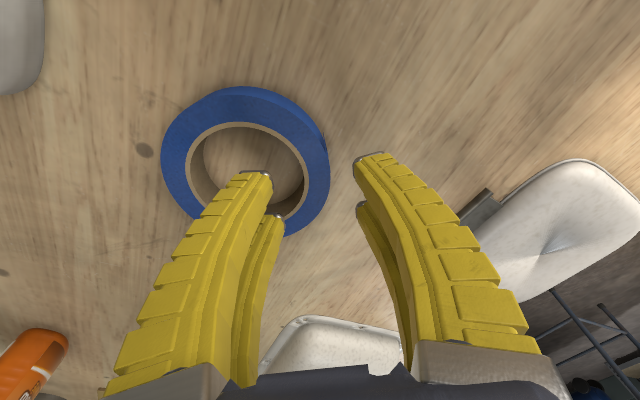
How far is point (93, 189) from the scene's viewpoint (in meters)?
0.20

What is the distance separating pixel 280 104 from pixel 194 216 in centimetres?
10.6

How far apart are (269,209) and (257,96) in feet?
0.30

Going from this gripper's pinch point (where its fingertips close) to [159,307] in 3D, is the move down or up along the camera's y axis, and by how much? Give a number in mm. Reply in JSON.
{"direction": "down", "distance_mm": 31}

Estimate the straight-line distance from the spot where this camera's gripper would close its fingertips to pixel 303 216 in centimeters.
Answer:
4.5

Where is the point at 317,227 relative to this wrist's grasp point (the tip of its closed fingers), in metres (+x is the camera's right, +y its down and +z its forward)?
(0.000, 0.026, 0.082)

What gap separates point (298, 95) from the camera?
16.3 cm

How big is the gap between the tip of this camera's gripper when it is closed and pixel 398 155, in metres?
0.08

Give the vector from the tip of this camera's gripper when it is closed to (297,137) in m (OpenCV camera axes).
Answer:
(-0.012, -0.038, 0.007)

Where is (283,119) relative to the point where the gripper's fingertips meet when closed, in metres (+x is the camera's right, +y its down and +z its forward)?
(-0.020, -0.047, 0.000)

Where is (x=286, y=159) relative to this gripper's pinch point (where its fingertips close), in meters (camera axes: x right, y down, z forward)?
(-0.023, -0.030, 0.042)

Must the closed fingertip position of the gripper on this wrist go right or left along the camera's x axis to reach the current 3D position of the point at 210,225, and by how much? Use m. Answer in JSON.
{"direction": "left", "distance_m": 0.042}

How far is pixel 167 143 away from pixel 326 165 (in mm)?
100

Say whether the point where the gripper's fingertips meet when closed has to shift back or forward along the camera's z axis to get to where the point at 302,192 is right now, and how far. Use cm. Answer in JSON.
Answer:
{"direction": "forward", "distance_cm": 3.4}

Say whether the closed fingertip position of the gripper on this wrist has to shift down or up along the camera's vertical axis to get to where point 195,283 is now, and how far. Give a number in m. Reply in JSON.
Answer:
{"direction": "down", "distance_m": 0.027}

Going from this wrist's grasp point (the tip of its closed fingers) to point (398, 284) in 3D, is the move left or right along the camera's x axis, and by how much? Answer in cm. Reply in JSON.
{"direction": "right", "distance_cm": 3.5}

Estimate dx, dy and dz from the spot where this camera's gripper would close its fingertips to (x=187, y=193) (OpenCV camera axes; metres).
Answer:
(-0.090, -0.004, 0.027)

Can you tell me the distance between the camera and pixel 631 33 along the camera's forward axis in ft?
0.49

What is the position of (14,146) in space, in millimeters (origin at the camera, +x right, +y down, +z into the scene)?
(-215, -38, 175)

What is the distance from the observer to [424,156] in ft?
0.63
